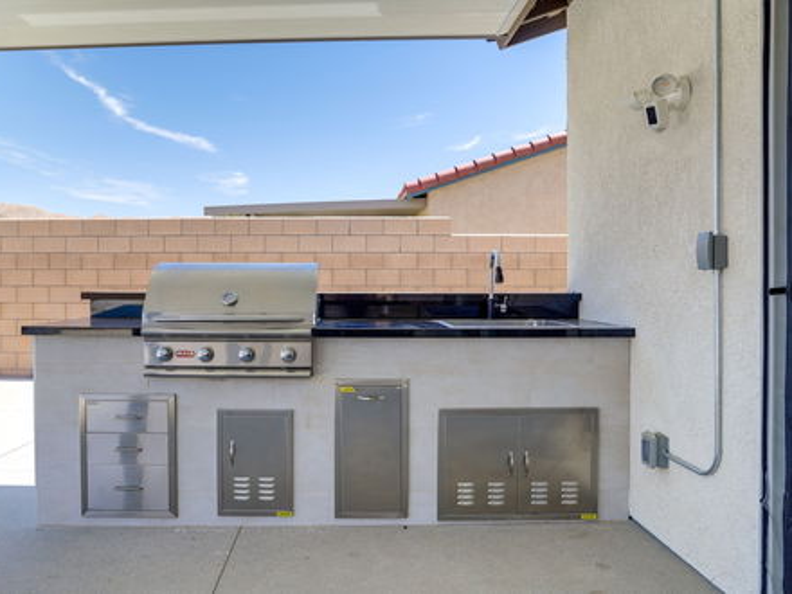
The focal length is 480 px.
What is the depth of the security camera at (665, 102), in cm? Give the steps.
Edges: (643, 115), (690, 80)
Physical span ~ 24.8 cm
Span in the image = sqrt((690 - 643)**2 + (115 - 80)**2) = 59 px
Depth = focal length * physical span / span in the image = 480 * 24.8 / 59 = 201.8 cm
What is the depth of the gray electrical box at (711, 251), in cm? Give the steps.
Edges: (710, 231), (710, 270)
Physical span ~ 14.5 cm
Span in the image = 270 - 231 = 39 px
Depth = focal length * physical span / span in the image = 480 * 14.5 / 39 = 178.5 cm
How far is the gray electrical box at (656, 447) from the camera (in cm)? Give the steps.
Edges: (654, 431), (654, 468)
Physical span ~ 16.4 cm
Span in the image = 468 - 431 = 37 px
Depth = focal length * physical span / span in the image = 480 * 16.4 / 37 = 212.8 cm
